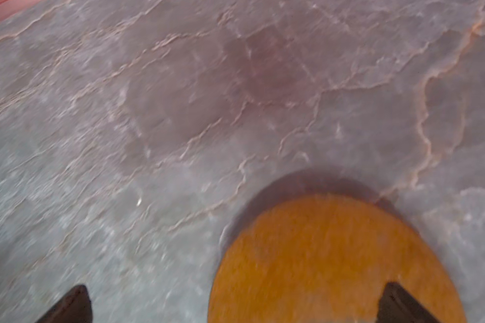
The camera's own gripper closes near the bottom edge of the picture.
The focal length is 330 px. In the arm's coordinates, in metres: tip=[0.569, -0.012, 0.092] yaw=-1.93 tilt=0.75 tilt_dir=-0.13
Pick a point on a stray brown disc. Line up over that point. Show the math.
Stray brown disc: at (306, 272)
Spot straight below the gripper: (255, 269)
Gap right in the picture ≈ 0.023 m
Gap up in the picture ≈ -0.001 m
Picture right, in the arm's axes = (cos(yaw), sin(yaw)) = (cos(-1.93), sin(-1.93)) = (-0.352, -0.936)
Picture up, in the arm's axes = (-sin(yaw), cos(yaw)) = (0.936, -0.352)
Move = gap right × picture right + gap up × picture up = 0.023 × (-0.352, -0.936) + (-0.001) × (0.936, -0.352) = (-0.009, -0.021) m
Target = tip + move = (0.569, -0.012) + (-0.009, -0.021) = (0.560, -0.033) m
Distance to move = √((-0.009)² + (-0.021)²) = 0.023 m
Lined up before the move (within 0.02 m)? 0.023 ≥ 0.02, so no
